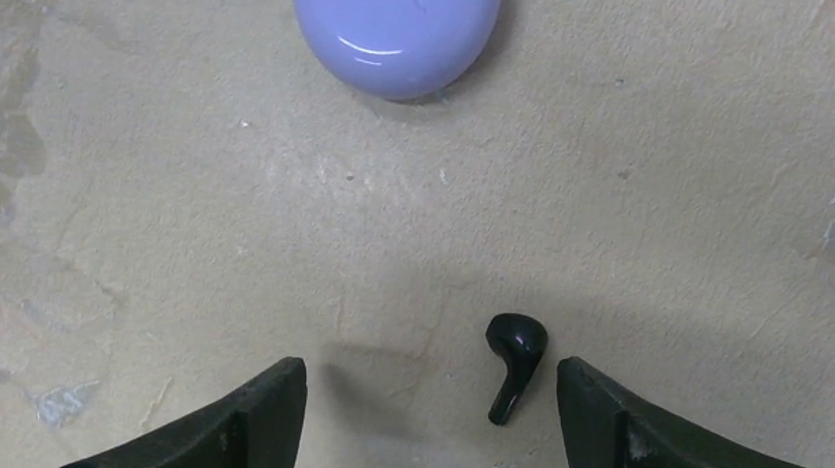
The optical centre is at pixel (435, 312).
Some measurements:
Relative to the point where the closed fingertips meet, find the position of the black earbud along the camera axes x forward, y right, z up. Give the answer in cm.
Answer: -0.3, 2.2, 0.2
